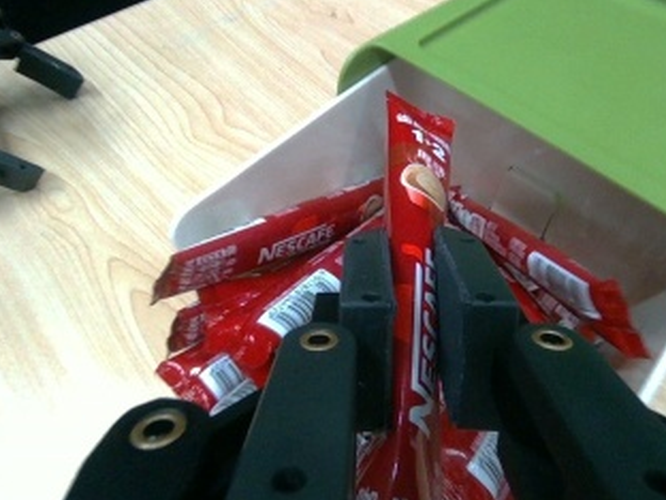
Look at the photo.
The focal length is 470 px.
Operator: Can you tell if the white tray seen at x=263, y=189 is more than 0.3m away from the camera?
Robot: No.
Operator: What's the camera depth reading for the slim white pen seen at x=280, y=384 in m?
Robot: Slim white pen not visible.
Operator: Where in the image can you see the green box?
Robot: x=603, y=88
